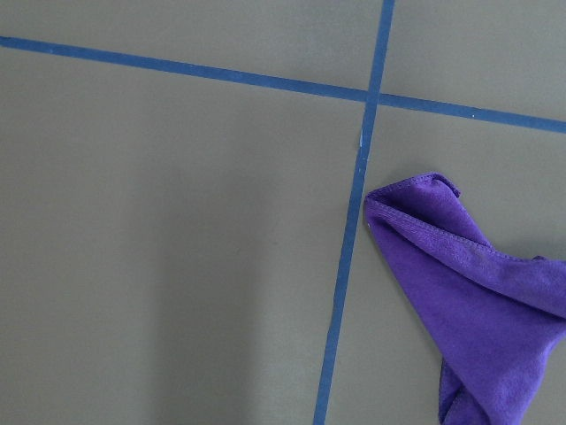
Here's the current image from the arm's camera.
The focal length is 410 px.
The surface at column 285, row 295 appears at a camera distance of 35.5 cm.
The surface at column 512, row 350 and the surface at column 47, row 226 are 40.0 cm apart.
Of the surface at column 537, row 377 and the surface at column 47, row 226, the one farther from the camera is the surface at column 47, row 226.
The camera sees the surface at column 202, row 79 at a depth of 36.0 cm.
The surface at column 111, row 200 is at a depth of 36.1 cm.
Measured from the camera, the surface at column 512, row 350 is 31.4 cm away.
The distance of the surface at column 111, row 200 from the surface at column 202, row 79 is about 13.4 cm.
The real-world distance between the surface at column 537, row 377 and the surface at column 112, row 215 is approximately 37.1 cm.
